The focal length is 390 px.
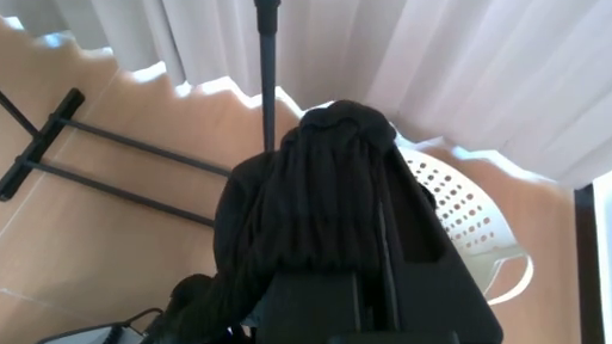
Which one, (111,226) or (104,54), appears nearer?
(111,226)

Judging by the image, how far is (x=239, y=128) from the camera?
1348mm

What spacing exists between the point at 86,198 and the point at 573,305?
1521 mm

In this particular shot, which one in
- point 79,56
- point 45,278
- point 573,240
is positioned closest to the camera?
point 45,278

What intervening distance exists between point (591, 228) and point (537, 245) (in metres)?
0.172

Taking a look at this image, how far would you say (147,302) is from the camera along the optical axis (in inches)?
42.58

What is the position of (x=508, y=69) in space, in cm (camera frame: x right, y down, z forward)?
(53.5, -26.9, 98.5)

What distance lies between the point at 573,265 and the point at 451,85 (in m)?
0.724

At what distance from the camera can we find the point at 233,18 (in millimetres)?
1078

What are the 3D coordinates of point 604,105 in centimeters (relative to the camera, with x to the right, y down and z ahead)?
(79.3, -17.6, 97.8)

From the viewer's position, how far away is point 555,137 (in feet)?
3.748

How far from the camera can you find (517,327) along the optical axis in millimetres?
1122

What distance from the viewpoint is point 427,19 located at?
3.083ft

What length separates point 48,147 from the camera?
1254mm

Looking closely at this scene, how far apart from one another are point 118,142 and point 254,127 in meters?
0.441

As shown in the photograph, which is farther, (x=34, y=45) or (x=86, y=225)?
(x=34, y=45)

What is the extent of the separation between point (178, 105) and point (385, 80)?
0.722 meters

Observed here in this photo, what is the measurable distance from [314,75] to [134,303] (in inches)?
32.53

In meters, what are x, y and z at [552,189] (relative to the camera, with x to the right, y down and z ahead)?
(0.883, 0.062, 1.339)

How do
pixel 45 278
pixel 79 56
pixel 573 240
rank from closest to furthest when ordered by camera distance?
pixel 45 278, pixel 573 240, pixel 79 56

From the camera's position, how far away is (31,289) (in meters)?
1.078

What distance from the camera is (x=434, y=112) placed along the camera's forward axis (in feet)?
3.997

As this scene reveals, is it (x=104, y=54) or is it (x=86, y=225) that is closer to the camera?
(x=86, y=225)
